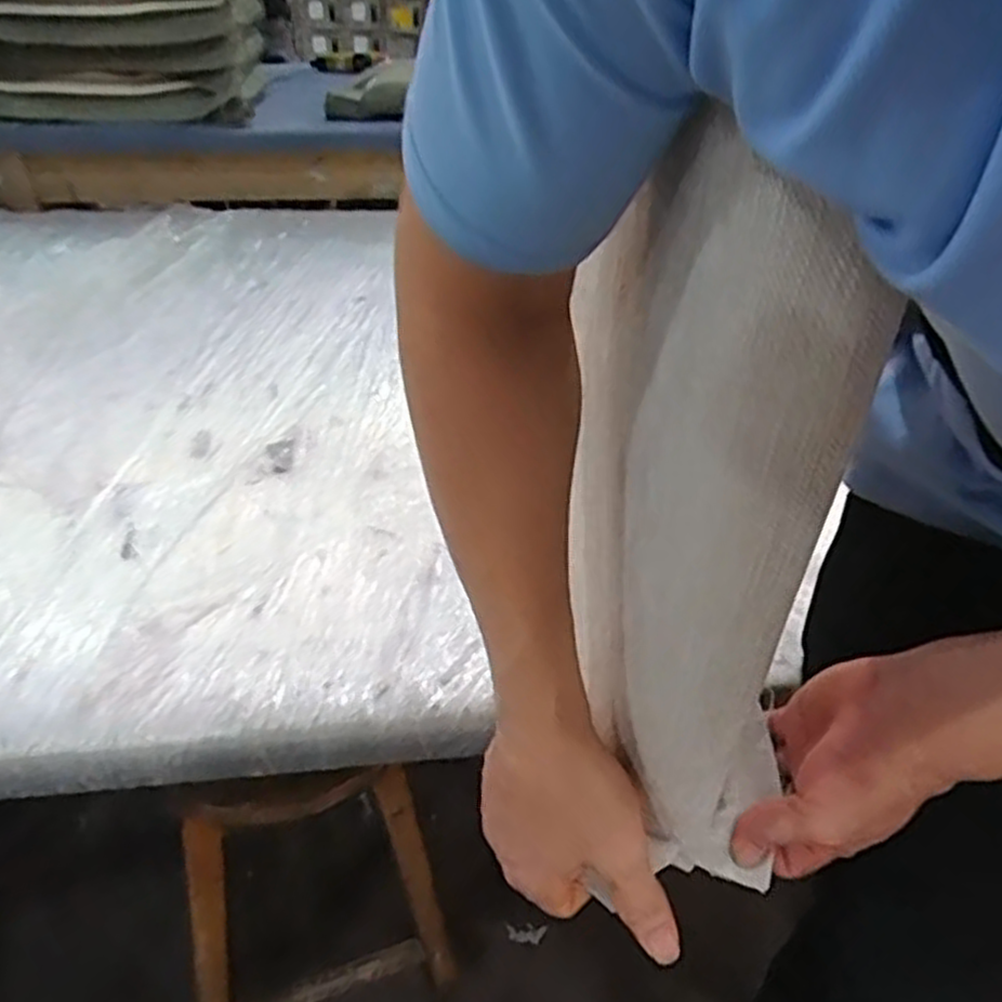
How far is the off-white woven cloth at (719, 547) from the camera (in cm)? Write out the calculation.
Opposite edges: (812, 191), (654, 868)
Physical size ≈ 34.5 cm
Apparent size = √((812 - 654)² + (868 - 191)²) = 695 px
Focal length ≈ 800 px
Distance = focal length × physical size / apparent size = 800 × 34.5 / 695 = 39.7 cm
